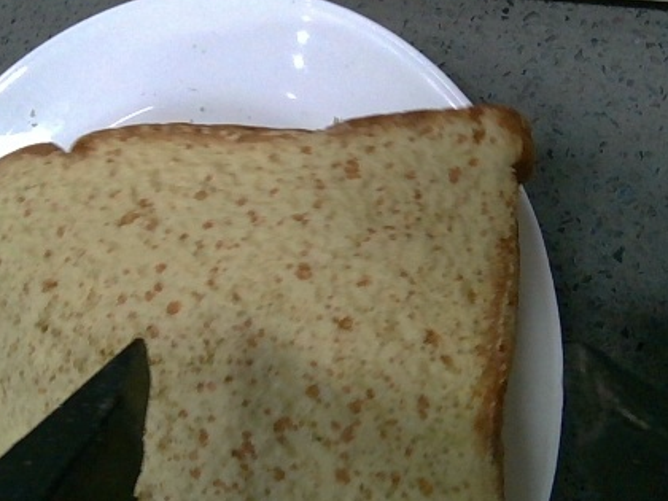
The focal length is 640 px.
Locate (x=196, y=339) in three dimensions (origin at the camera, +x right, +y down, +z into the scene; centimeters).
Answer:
(-3.0, 1.9, 13.6)

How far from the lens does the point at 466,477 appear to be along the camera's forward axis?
0.405 feet

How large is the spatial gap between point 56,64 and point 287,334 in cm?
13.7

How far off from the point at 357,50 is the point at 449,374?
9.3cm

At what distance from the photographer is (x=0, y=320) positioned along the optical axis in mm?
156

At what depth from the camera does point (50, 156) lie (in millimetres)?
169

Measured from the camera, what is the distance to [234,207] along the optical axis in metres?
0.145

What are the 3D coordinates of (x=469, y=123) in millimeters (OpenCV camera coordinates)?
(29, -28, 138)

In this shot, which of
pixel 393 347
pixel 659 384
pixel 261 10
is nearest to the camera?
pixel 393 347

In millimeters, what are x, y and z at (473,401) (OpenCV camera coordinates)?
(27, 29, 126)

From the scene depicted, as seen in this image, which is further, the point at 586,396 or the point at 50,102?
the point at 50,102

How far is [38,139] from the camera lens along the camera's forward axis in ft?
0.685

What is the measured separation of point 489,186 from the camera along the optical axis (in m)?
0.137

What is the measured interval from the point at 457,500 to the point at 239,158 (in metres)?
0.087

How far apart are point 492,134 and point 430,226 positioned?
0.95 inches

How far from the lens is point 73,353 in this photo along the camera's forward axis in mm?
144

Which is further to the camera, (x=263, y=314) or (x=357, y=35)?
(x=357, y=35)

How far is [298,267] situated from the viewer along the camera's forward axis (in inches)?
5.38

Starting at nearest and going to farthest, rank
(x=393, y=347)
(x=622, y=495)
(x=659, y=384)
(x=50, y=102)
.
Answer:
(x=622, y=495) → (x=393, y=347) → (x=659, y=384) → (x=50, y=102)

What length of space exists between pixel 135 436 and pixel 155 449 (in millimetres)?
44

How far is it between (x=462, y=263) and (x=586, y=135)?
0.071 m

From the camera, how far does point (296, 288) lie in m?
0.135

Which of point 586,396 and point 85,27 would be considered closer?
point 586,396
